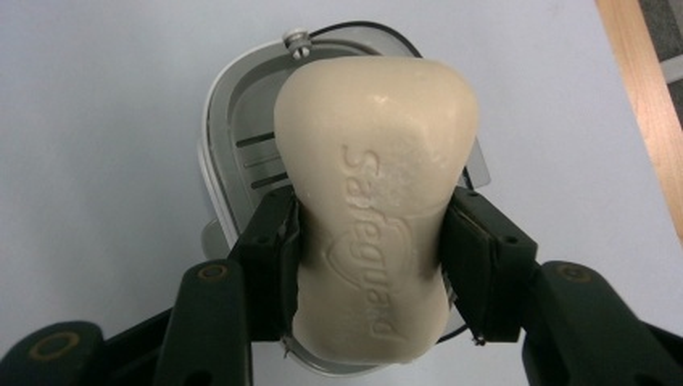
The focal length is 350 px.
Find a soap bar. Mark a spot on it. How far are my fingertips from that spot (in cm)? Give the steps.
Where the fingertips would meet: pixel (368, 213), depth ~ 11.2 cm
Soap bar: pixel (376, 113), depth ~ 7.4 cm
Ahead = object depth - fingertip depth = 7.4 - 11.2 = -3.8 cm
Right of the fingertips ~ -0.1 cm
Down from the fingertips ~ -2.3 cm
Distance = sqrt(ahead**2 + right**2 + down**2) = sqrt((-3.8)**2 + (-0.1)**2 + (-2.3)**2) = 4.4 cm
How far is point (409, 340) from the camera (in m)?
0.093
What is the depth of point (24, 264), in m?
0.149
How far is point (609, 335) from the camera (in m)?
0.052
